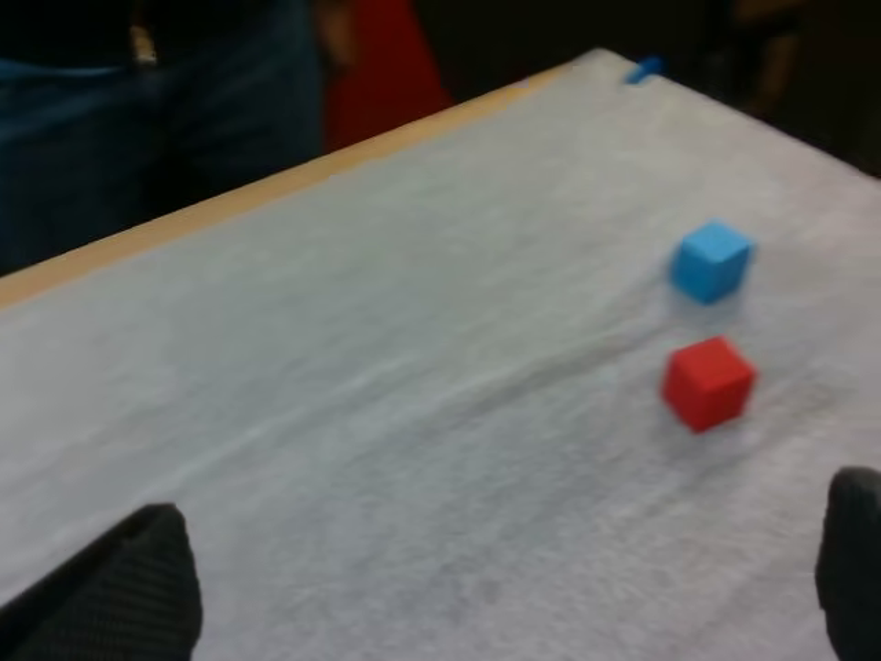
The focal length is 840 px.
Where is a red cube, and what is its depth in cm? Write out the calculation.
Location: (708, 382)
Edge pixels: (675, 351), (738, 414)
Size in the image = √((738 - 675)² + (414 - 351)²) = 89 px
Real size ≈ 5.8 cm
Depth = focal length · real size / size in the image = 840 · 5.8 / 89 = 54.7 cm
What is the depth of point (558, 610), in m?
0.454
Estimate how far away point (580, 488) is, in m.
0.511
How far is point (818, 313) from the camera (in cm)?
61.5
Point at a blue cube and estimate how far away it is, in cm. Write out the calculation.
Location: (710, 260)
Edge pixels: (692, 296), (730, 227)
Size in the image = √((730 - 692)² + (296 - 227)²) = 79 px
Real size ≈ 5.7 cm
Depth = focal length · real size / size in the image = 840 · 5.7 / 79 = 60.6 cm
